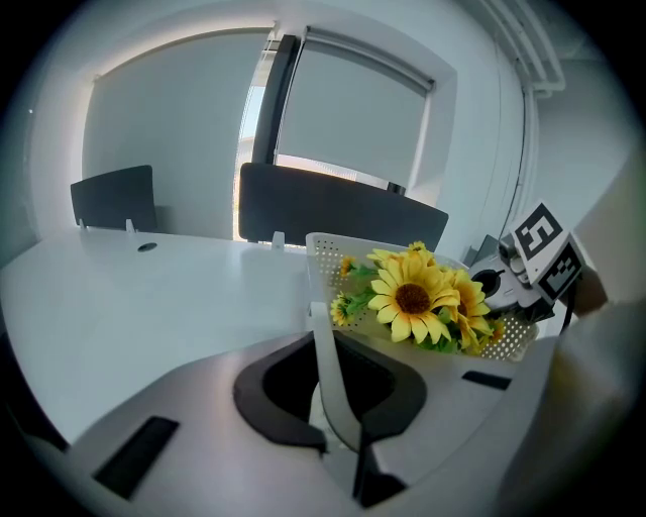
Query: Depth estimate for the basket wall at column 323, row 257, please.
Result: 245 millimetres
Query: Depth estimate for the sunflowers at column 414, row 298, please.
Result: 139 millimetres
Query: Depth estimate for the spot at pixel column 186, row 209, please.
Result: 525 millimetres
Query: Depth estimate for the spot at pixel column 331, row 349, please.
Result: 87 millimetres
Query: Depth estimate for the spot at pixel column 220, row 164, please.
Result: 484 millimetres
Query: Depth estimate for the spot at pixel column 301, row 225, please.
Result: 464 millimetres
